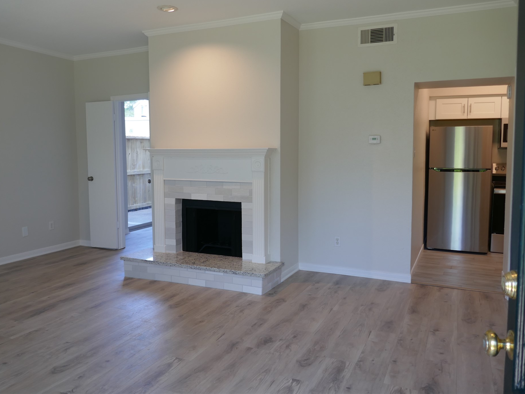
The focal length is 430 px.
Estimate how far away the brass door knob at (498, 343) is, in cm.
96.6
